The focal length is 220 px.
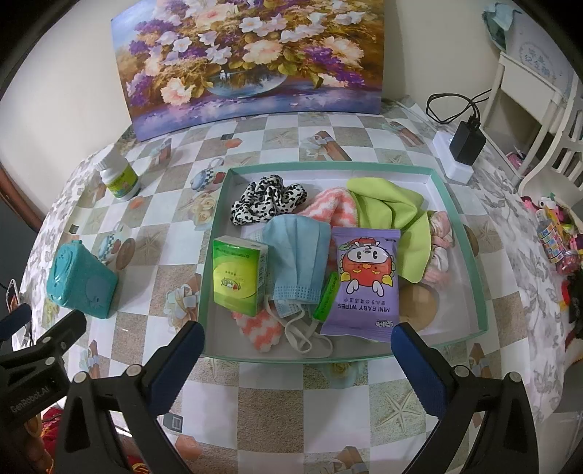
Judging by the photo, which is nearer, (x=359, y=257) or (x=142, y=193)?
(x=359, y=257)

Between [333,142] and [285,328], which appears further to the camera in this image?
[333,142]

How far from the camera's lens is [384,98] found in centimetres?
42.8

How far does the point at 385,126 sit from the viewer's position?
36.3 centimetres

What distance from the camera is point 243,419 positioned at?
0.544 feet

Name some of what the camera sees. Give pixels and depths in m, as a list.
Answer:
- black charger (466, 142): 0.240 m
- white power strip (452, 159): 0.284 m

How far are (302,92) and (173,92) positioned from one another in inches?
11.26

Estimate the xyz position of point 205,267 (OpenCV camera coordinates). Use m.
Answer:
(-0.090, 0.010, 0.213)

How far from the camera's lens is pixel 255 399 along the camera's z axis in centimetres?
17.7

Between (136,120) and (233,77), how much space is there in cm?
27.3

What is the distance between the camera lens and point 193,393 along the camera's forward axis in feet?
0.585

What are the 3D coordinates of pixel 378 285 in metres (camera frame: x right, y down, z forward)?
(0.065, 0.022, 0.166)

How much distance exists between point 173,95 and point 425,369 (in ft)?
1.919

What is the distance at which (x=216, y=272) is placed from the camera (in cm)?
19.1

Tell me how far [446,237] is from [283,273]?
190 mm

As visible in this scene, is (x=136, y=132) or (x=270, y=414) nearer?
(x=270, y=414)

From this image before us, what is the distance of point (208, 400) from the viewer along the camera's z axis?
0.575 feet

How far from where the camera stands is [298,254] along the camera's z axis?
0.636 feet
